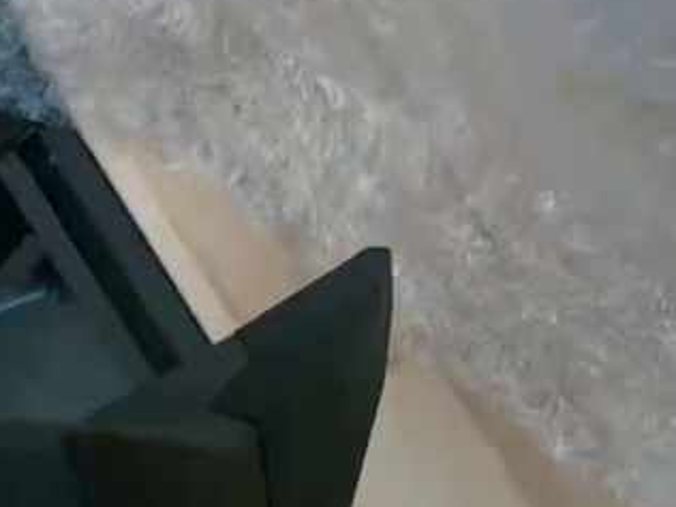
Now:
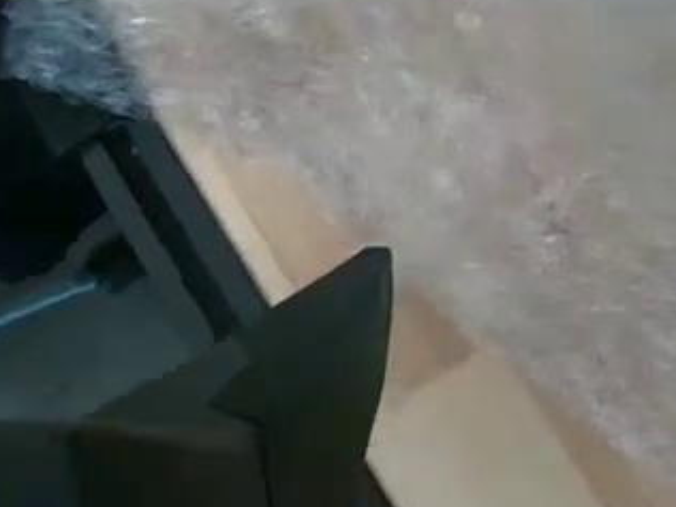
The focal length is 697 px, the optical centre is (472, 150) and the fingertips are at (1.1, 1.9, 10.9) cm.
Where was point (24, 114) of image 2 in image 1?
out of view
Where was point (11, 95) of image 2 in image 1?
out of view
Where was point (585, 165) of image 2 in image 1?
[505, 171]
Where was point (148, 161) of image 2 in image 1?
[66, 169]
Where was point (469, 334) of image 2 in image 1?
[400, 340]
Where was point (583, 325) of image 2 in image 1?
[511, 329]
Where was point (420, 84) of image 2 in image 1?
[339, 88]
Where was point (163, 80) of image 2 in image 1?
[78, 85]
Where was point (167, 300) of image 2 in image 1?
[90, 310]
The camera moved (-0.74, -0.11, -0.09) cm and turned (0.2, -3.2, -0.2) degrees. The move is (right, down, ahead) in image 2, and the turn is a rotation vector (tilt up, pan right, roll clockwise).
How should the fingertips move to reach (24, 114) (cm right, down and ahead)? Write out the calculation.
In image 1: out of view, so can't triangulate
Depth ~ 14.7 cm
Right of the camera ~ -9.6 cm
Down from the camera ~ -0.8 cm
From the fingertips = (right, down, depth) - fingertips = (-9.6, -0.8, 14.7) - (1.1, 1.9, 10.9) = (-10.7, -2.7, 3.8) cm
If I closed now, would that point be between the fingertips? no
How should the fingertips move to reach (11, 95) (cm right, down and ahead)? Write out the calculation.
In image 1: out of view, so can't triangulate
Depth ~ 14.3 cm
Right of the camera ~ -9.6 cm
Down from the camera ~ -1.2 cm
From the fingertips = (right, down, depth) - fingertips = (-9.6, -1.2, 14.3) - (1.1, 1.9, 10.9) = (-10.7, -3.1, 3.4) cm
If I closed now, would that point be between the fingertips? no
